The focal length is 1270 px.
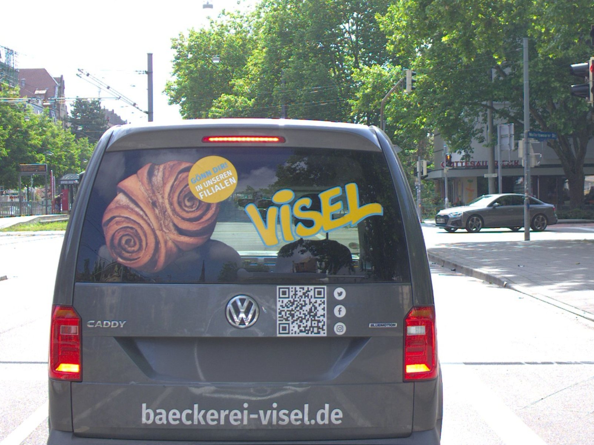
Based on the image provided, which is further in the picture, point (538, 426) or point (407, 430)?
point (538, 426)

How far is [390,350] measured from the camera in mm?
5035

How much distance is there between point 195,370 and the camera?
5.08 metres

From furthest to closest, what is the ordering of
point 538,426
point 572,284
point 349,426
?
1. point 572,284
2. point 538,426
3. point 349,426

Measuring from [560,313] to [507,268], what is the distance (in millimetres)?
7997

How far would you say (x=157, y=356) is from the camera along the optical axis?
16.5 feet

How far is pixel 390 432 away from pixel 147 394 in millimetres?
970

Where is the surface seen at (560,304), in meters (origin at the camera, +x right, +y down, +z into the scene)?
(3.52, 1.09, 17.03)

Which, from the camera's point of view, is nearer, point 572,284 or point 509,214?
point 572,284

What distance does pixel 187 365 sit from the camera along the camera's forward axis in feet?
16.6

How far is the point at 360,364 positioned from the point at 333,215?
0.60m

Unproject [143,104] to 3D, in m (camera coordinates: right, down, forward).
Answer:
(-7.00, -5.36, 58.07)

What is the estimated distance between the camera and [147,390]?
4999 millimetres

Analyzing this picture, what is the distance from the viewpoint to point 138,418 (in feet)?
16.5

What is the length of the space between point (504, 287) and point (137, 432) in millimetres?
15719

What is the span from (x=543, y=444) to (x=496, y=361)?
3861 mm

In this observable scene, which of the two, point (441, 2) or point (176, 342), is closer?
point (176, 342)

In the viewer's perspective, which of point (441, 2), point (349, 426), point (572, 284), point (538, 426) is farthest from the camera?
point (441, 2)

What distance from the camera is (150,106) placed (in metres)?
56.7

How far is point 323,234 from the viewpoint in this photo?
5.07 meters

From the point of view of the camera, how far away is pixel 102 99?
58078 millimetres

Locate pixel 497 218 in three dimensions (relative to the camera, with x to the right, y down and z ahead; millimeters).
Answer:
(7265, -130, 46124)

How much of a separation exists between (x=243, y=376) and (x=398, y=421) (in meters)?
0.64
